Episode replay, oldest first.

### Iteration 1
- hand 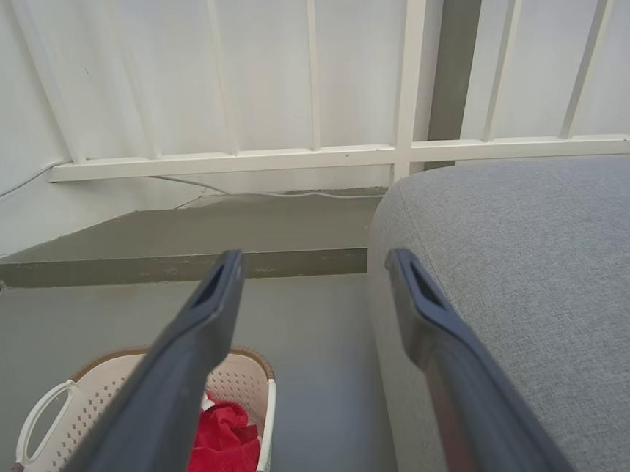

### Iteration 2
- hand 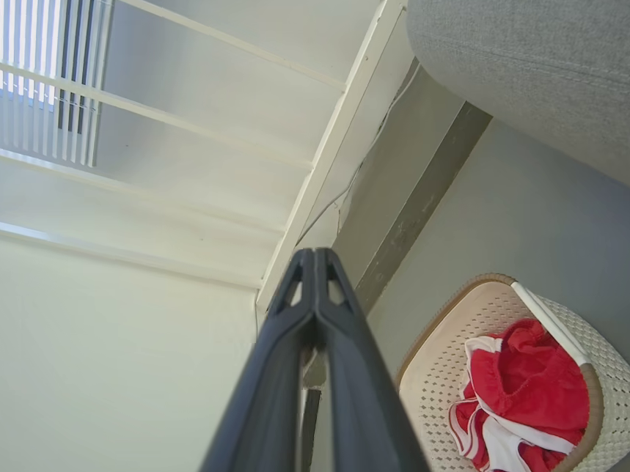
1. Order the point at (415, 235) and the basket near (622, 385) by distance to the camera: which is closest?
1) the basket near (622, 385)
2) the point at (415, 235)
1) the basket near (622, 385)
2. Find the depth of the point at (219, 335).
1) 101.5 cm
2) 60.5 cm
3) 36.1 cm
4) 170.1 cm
1) 101.5 cm
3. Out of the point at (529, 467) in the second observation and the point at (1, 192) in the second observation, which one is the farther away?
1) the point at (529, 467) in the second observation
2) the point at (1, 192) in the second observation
2) the point at (1, 192) in the second observation
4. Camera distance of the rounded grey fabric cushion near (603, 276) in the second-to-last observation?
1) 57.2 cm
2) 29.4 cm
2) 29.4 cm
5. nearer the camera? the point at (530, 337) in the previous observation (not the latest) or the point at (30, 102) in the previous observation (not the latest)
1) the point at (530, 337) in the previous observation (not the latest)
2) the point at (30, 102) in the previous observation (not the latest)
1) the point at (530, 337) in the previous observation (not the latest)
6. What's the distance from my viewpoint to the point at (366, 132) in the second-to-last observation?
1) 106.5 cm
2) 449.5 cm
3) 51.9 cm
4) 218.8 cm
1) 106.5 cm
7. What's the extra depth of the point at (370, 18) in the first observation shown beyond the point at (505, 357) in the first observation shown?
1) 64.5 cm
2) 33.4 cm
1) 64.5 cm
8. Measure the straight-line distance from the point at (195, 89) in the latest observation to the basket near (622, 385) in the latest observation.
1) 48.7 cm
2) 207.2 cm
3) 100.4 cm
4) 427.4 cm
3) 100.4 cm
